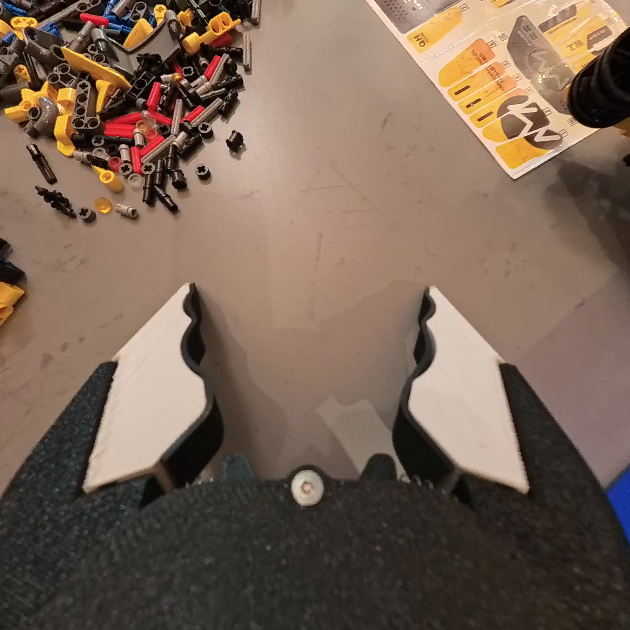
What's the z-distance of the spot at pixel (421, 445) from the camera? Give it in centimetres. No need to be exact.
7 cm
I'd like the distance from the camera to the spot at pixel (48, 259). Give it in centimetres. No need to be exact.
15 cm
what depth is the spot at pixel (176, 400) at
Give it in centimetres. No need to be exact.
7 cm
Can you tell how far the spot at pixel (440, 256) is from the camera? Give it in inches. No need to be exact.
6 in
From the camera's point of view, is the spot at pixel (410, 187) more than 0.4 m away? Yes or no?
no
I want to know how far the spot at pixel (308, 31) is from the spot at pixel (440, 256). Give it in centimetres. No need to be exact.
17 cm
